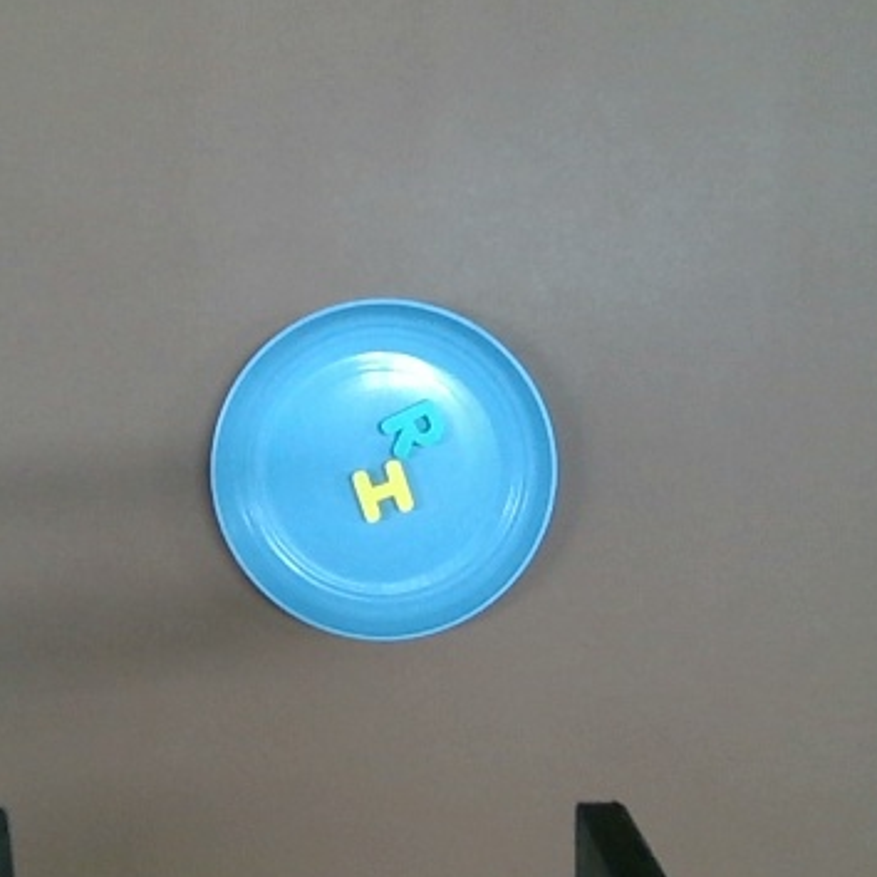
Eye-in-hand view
> How far is the blue plate from where the picture was taken in centimetres? Number only.
56.3
> Let's figure out how wide the blue plate is. (Unit: centimetres) Number only.
19.7
